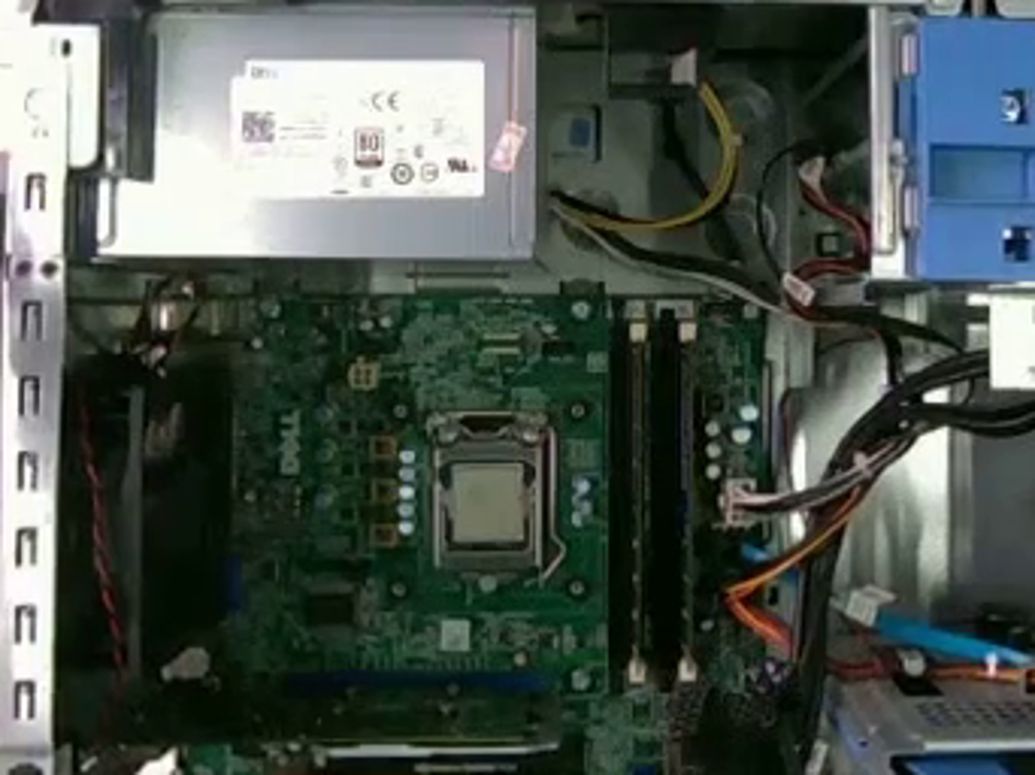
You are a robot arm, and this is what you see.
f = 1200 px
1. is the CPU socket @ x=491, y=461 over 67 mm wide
No.
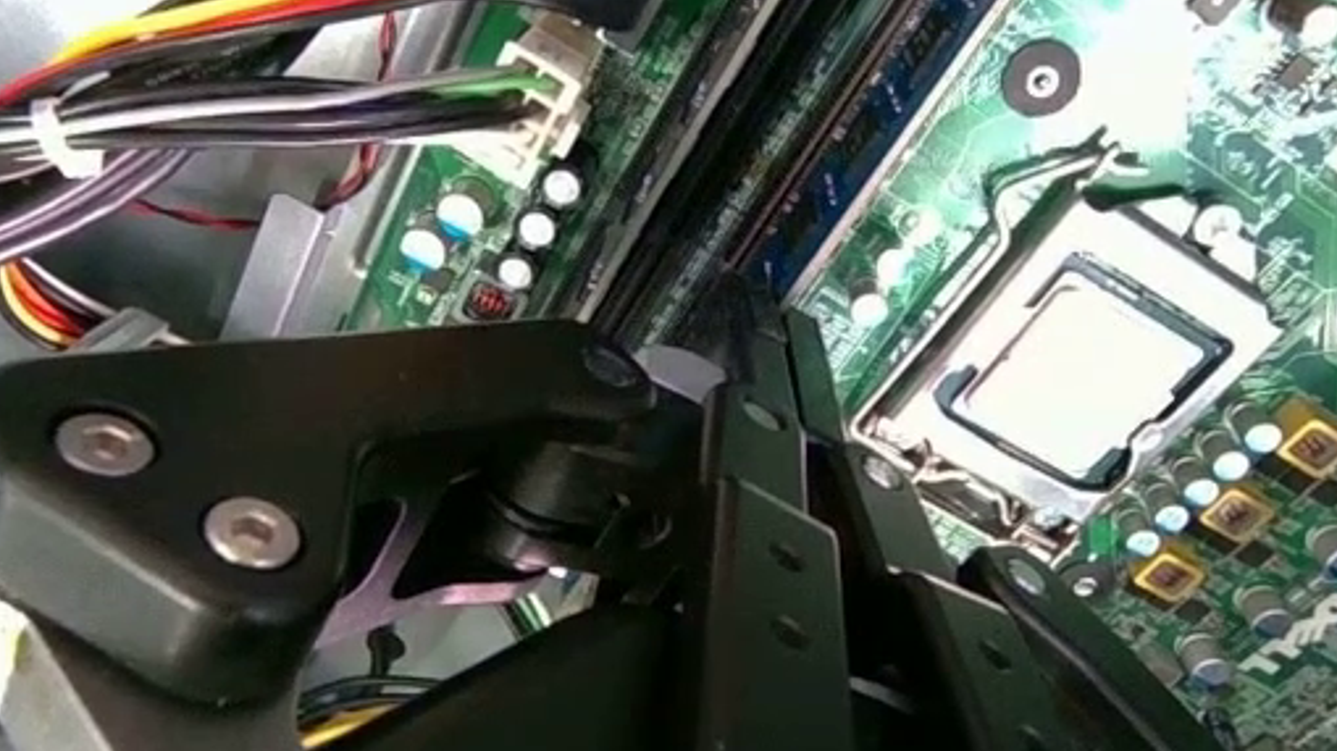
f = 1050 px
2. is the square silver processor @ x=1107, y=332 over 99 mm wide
No.
